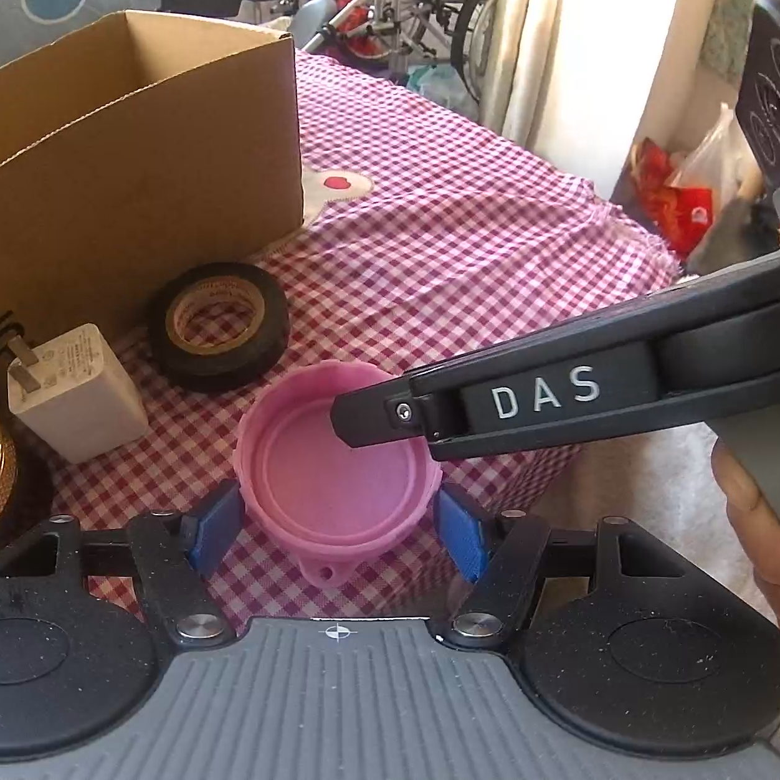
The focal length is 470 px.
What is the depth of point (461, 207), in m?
0.24
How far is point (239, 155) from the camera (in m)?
0.18
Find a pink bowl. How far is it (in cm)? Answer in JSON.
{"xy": [339, 469], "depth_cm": 14.2}
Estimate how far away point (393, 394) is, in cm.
12.5
